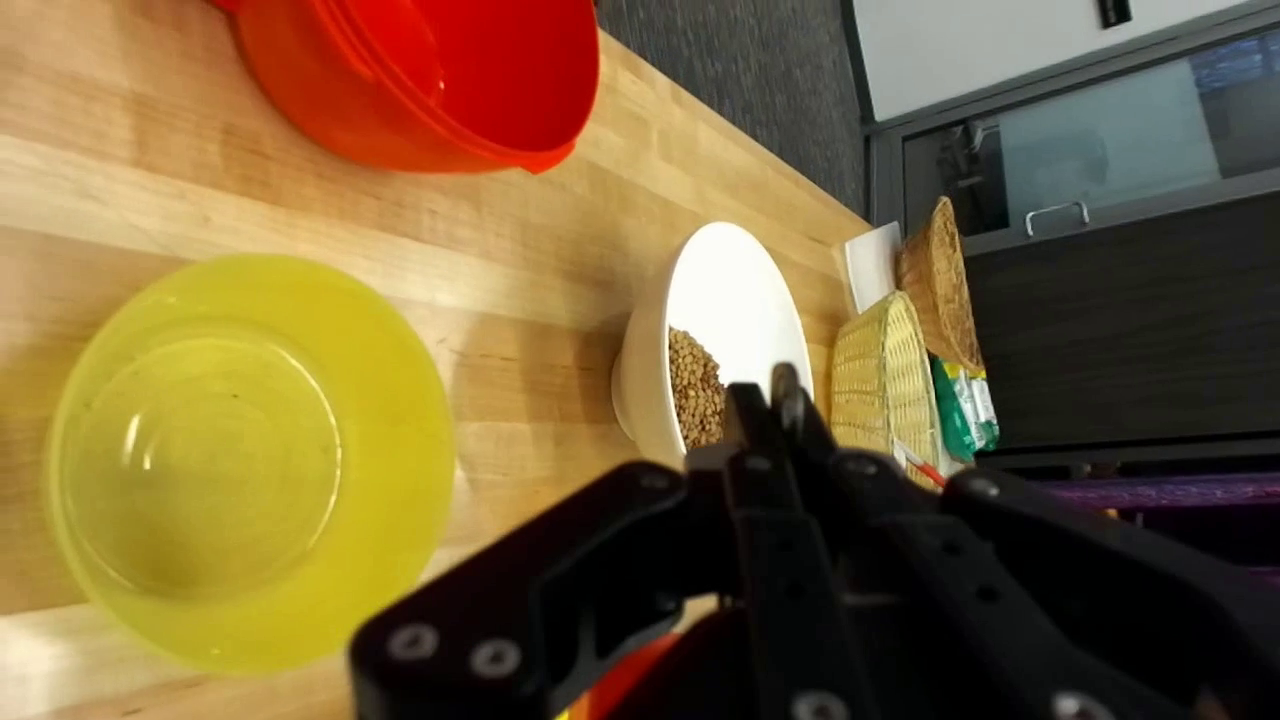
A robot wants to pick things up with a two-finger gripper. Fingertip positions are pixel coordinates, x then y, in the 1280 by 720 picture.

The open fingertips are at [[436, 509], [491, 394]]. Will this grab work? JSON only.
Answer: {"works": false, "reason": "misses"}

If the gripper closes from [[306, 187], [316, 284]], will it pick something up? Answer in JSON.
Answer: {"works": false, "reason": "finger_hits_object"}

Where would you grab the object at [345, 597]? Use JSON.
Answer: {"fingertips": [[234, 242], [247, 349]]}

